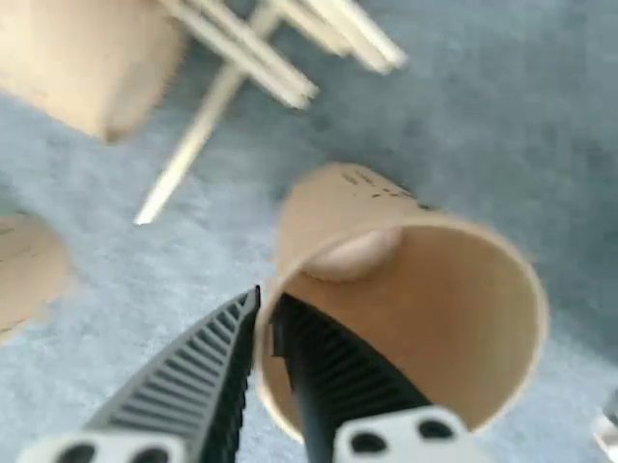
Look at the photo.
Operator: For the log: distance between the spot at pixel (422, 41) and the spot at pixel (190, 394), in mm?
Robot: 142
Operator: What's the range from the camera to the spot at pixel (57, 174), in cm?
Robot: 21.2
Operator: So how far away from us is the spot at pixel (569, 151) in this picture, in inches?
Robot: 6.4
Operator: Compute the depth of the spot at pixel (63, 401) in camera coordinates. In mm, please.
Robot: 268
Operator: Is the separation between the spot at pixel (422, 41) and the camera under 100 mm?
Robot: No
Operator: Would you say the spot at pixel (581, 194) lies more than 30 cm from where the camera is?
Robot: No
